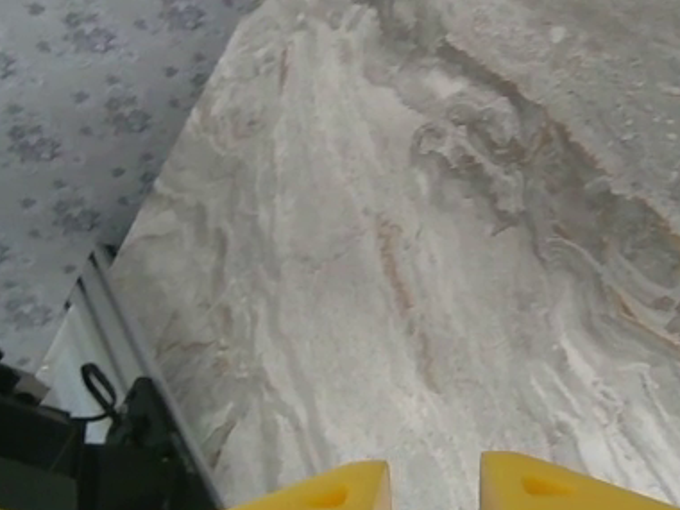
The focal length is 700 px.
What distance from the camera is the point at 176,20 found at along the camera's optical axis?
67.7cm

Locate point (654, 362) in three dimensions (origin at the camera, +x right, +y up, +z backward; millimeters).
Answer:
(133, -46, -285)

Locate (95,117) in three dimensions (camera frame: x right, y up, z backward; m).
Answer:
(-0.229, 0.131, -0.688)

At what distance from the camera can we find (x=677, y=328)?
281 millimetres

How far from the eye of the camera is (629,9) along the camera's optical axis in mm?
335

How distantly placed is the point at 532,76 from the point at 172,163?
0.40m

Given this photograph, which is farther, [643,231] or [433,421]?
[433,421]

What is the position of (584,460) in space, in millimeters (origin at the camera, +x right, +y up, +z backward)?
(107, -90, -300)

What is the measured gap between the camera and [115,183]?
729 millimetres

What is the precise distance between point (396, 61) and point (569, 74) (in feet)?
0.47

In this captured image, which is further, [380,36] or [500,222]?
[380,36]

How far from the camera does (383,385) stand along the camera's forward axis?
1.322 feet

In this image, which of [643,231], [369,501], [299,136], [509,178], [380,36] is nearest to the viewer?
[369,501]

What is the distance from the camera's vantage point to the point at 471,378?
0.36 metres

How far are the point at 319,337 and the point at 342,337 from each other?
23mm

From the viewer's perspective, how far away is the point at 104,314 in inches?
27.49

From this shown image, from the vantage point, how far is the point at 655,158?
30.6 centimetres

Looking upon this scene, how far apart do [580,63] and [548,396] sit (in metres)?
0.17

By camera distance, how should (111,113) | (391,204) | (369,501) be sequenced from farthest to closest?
(111,113), (391,204), (369,501)

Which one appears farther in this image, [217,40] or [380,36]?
[217,40]

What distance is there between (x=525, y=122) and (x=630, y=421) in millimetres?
167

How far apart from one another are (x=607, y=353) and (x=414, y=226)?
5.81 inches

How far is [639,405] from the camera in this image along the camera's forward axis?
0.939 ft
